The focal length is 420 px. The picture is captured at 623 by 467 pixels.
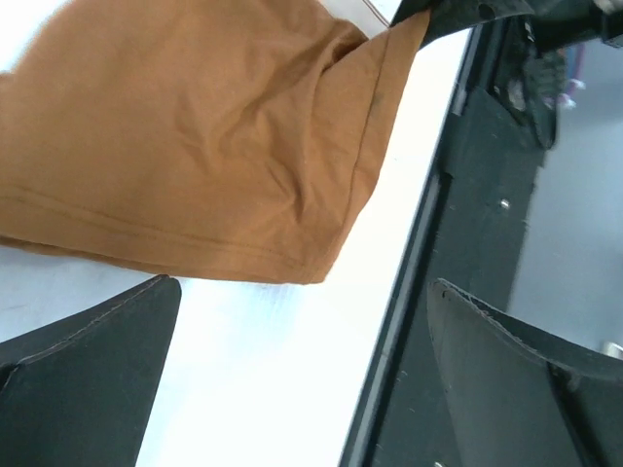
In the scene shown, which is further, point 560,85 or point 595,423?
point 560,85

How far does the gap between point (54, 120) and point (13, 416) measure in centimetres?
14.7

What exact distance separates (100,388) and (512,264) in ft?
1.325

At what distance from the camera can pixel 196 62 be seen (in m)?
0.208

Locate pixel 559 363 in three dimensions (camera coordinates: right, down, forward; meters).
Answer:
(0.044, 0.023, 0.074)

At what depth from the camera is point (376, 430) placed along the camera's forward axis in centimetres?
31.4

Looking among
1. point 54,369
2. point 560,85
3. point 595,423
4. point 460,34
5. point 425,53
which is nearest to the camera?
point 595,423

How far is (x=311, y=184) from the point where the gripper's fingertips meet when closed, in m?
0.084

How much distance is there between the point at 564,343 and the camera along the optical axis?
8.7 cm

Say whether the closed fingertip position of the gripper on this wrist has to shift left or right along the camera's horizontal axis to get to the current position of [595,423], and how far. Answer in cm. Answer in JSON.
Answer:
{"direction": "right", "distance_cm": 4.4}

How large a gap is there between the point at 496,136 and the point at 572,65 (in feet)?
0.615

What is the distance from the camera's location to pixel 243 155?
22.0 centimetres

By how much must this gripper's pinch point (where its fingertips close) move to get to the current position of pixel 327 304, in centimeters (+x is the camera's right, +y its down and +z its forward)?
(1.5, 2.8, 12.9)

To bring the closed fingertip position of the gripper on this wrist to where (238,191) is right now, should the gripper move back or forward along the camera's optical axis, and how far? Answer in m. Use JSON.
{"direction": "forward", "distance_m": 0.071}

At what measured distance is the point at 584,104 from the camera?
50.7 centimetres

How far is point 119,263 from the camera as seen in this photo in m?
0.199

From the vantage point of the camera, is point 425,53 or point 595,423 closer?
point 595,423

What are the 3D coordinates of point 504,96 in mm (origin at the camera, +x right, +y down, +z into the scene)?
(182, -129, 394)

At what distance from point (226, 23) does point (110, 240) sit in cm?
12.4

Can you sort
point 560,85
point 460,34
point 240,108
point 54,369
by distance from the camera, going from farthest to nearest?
point 560,85 → point 460,34 → point 240,108 → point 54,369

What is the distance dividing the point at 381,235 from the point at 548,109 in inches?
10.60

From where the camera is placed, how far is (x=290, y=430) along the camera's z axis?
0.865ft

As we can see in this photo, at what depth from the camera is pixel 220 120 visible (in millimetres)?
211

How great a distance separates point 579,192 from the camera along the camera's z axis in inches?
20.08

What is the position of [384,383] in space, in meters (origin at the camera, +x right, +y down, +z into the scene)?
(0.057, 0.116, 0.323)

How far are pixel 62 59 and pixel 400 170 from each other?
0.223m
